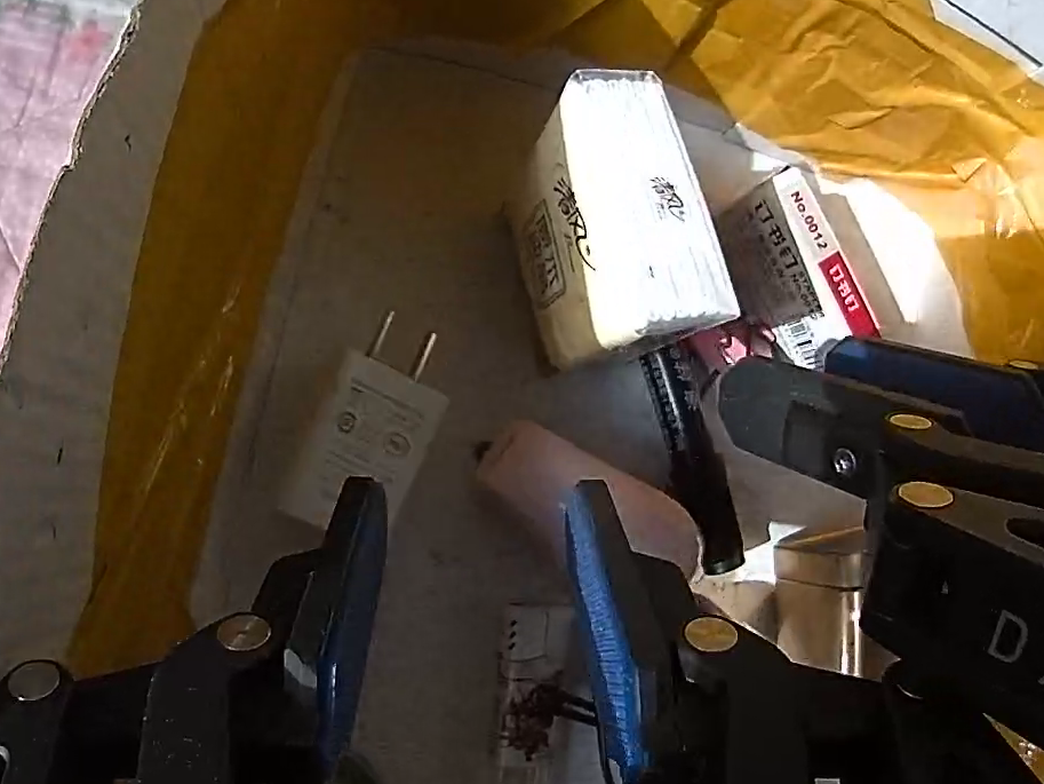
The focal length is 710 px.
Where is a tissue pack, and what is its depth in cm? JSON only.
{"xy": [623, 235], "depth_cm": 13.2}
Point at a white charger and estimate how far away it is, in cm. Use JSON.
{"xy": [366, 436], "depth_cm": 18.3}
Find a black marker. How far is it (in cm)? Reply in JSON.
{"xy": [692, 465], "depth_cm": 18.8}
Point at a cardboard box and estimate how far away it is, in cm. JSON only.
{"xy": [137, 109], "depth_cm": 8.1}
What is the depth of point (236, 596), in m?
0.17
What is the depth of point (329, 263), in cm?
19.1
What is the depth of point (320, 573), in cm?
8.8
